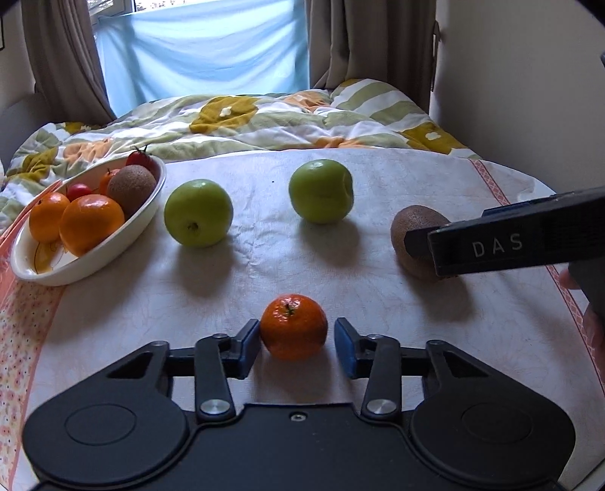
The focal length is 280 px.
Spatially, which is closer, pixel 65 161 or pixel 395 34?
pixel 65 161

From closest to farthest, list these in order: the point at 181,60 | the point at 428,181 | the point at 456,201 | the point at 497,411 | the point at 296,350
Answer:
the point at 497,411 → the point at 296,350 → the point at 456,201 → the point at 428,181 → the point at 181,60

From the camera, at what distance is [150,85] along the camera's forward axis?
3.849ft

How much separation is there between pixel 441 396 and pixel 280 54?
5.132 ft

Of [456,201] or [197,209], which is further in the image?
[456,201]

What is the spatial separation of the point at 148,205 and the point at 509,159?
1.040 metres

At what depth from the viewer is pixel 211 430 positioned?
0.054 meters

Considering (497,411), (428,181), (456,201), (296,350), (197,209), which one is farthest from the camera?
(428,181)

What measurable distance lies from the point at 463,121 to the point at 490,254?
3.968 ft

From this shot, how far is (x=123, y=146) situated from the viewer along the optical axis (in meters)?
0.800

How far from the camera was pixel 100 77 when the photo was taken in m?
0.985

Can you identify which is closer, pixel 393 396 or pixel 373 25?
pixel 393 396

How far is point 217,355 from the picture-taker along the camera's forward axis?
0.091 metres

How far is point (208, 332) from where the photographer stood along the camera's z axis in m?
0.166

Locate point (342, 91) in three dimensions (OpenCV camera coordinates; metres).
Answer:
(0.186, -0.722, 1.023)

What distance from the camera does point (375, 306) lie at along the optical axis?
0.178m

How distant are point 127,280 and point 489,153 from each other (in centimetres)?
114.5

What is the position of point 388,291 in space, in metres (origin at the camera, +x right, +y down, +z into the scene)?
(0.062, 0.020, 0.185)

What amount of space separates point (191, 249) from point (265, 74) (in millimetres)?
1409

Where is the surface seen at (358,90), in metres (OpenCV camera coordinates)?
(0.240, -0.684, 0.951)

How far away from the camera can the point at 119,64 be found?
103.3cm

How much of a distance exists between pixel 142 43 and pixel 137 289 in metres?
1.595

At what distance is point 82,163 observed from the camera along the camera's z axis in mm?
751
